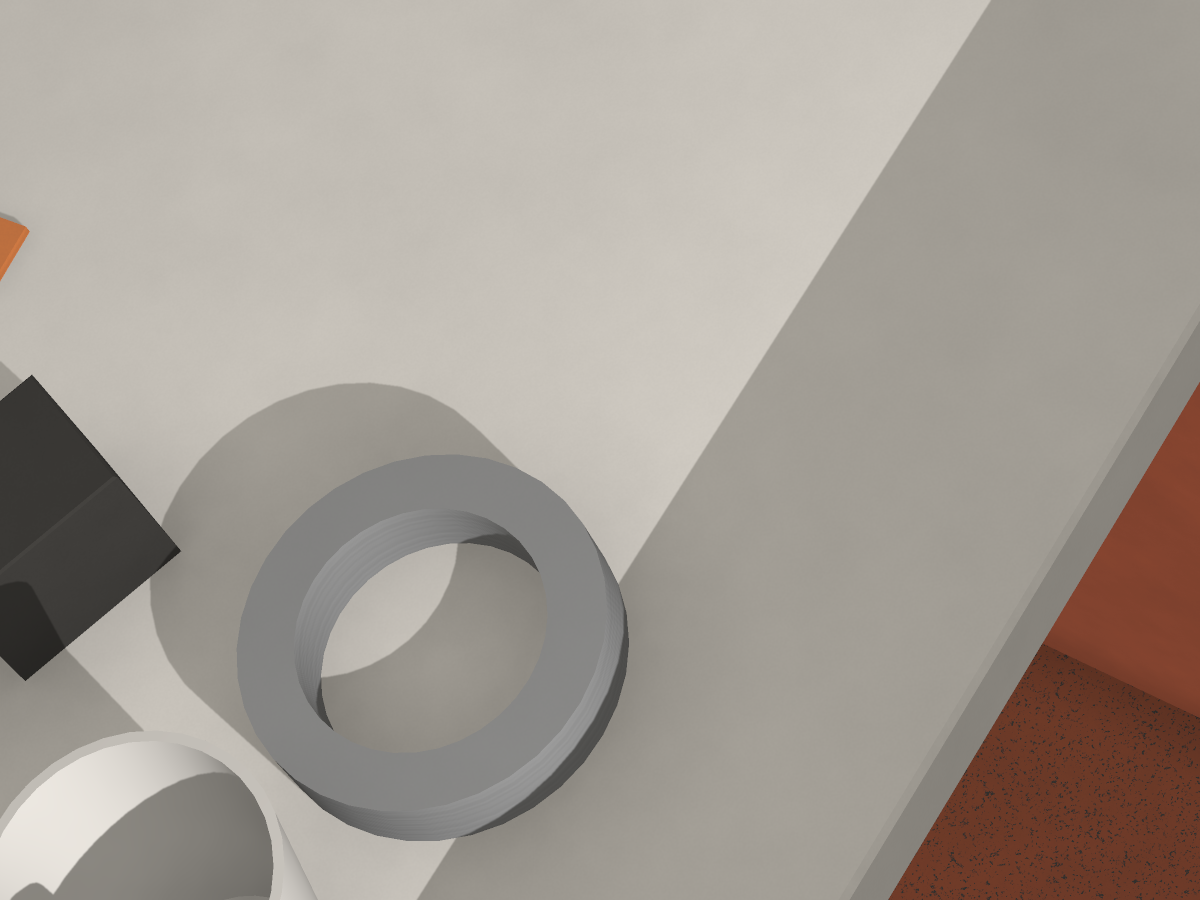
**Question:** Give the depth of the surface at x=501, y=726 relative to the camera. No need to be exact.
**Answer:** Approximately 108 cm.

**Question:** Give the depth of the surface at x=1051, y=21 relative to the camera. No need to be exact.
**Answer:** Approximately 116 cm.

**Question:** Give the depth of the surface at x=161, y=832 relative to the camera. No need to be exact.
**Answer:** Approximately 107 cm.

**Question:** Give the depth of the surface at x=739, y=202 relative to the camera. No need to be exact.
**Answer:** Approximately 117 cm.

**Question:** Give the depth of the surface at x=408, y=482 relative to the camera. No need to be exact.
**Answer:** Approximately 112 cm.

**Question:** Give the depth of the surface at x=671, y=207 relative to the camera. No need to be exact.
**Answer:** Approximately 117 cm.

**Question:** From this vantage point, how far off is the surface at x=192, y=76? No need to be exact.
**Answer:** Close to 124 cm.

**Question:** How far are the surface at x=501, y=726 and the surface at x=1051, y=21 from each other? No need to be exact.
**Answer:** That's roughly 28 cm.

